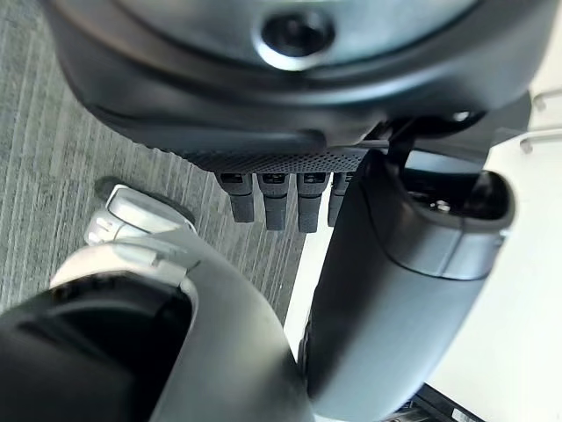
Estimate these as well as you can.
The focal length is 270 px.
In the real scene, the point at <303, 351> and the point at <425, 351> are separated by 3.7 cm, point to point.
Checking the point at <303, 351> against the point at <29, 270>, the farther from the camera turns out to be the point at <29, 270>.
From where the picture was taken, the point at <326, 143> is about 6.4 cm away.
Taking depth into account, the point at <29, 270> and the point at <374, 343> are 67.1 cm apart.
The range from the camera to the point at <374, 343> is 6.5 cm.
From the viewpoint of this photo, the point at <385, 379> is 7.0 cm away.
